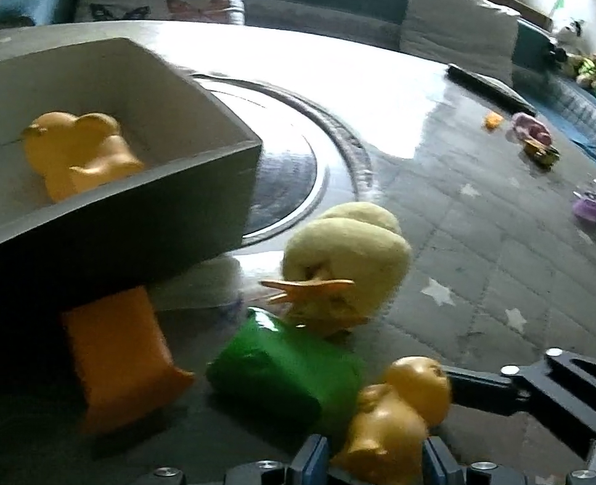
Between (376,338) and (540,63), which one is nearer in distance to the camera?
(376,338)

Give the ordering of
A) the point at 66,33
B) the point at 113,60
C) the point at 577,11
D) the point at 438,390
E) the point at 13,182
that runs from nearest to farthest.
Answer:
the point at 438,390, the point at 13,182, the point at 113,60, the point at 66,33, the point at 577,11

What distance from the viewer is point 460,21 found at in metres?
1.843

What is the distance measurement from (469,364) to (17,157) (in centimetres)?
33.4

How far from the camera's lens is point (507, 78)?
1.973 m

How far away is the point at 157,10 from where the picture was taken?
1.382 m

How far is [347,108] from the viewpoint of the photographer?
463 millimetres

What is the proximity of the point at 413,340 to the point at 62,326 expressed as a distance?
0.186 m

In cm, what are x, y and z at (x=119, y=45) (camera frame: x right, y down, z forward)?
(-13.9, -15.4, 31.0)

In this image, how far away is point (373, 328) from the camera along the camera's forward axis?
24.7 cm

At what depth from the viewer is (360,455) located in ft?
0.497

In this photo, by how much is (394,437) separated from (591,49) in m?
2.679

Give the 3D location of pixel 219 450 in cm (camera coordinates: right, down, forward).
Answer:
(-3.5, 8.5, 17.6)

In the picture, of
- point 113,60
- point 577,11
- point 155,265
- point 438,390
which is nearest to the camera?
point 438,390

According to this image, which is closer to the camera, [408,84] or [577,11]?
[408,84]

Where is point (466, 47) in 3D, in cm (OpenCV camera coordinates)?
(72.2, -93.4, 189.2)

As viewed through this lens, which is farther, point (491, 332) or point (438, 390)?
point (491, 332)

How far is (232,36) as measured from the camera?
22.21 inches

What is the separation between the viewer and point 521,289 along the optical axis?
311 millimetres

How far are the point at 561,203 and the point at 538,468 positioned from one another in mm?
344

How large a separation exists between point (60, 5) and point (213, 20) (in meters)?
0.534

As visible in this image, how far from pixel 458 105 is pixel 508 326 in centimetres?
39.7

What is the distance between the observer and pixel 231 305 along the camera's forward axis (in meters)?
0.237
